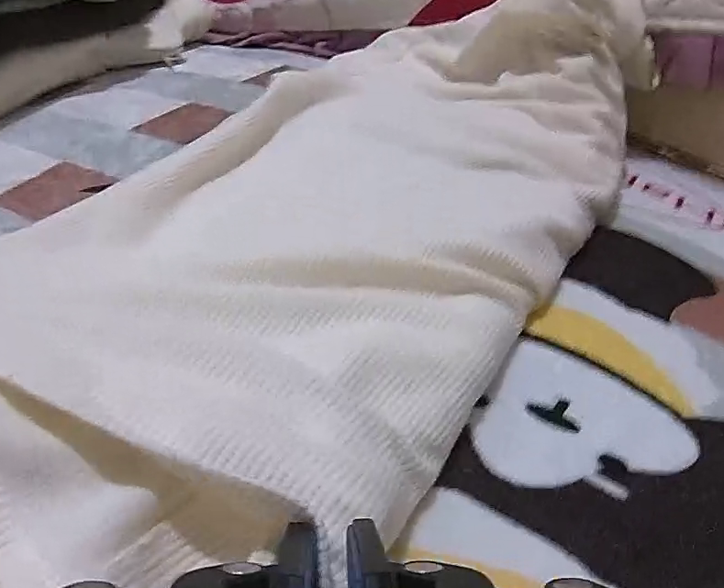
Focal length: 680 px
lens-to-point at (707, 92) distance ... 48 cm
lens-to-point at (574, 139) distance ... 43 cm
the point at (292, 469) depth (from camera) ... 16 cm
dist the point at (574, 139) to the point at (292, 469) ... 34 cm
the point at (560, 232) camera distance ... 36 cm
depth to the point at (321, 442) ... 17 cm
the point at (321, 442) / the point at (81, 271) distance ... 17 cm
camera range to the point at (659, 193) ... 46 cm
